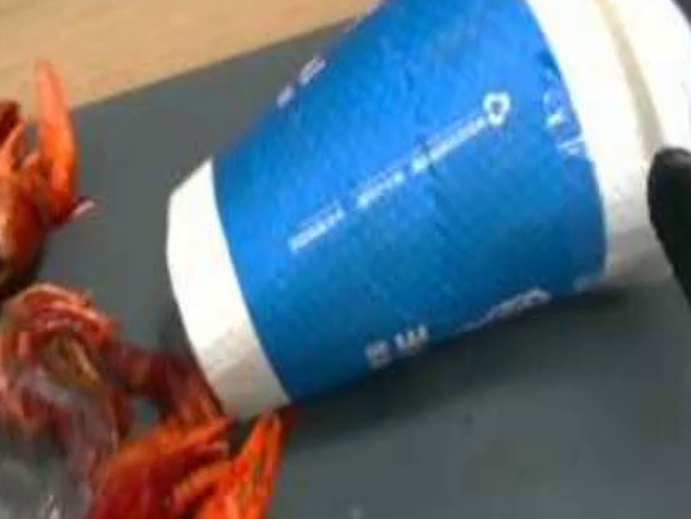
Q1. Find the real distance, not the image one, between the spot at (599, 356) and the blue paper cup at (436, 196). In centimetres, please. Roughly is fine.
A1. 6 centimetres

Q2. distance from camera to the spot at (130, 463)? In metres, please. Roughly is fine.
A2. 0.21 metres

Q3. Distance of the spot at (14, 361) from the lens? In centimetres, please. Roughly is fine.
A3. 23 centimetres

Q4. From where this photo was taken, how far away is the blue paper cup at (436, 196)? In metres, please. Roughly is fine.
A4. 0.19 metres

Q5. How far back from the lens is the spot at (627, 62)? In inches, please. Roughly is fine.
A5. 8 inches

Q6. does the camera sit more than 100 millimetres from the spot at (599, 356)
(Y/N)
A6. Y

